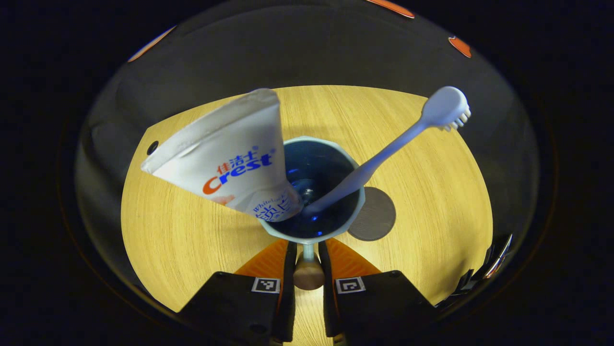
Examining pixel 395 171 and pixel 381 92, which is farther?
pixel 381 92

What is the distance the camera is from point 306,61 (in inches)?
10.74

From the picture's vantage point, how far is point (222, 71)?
246 mm

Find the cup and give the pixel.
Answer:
(314, 192)

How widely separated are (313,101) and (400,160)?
10.86 inches

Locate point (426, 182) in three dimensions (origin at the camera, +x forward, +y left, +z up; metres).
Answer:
(0.276, -0.276, -0.019)

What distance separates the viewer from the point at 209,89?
0.286 metres

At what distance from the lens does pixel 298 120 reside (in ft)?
1.101

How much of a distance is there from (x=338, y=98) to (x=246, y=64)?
266 millimetres

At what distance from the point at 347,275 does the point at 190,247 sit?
0.315 metres

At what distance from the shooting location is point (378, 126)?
1.119 ft

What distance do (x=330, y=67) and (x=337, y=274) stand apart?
0.443 metres

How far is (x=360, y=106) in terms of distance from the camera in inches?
14.36

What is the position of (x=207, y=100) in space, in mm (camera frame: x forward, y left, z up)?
(322, 285, 241)

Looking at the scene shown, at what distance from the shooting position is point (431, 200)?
0.851ft

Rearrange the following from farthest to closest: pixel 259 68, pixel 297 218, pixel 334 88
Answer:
pixel 334 88 > pixel 259 68 > pixel 297 218

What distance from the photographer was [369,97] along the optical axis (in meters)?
0.380

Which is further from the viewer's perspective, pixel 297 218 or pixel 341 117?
pixel 341 117

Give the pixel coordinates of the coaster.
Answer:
(376,216)
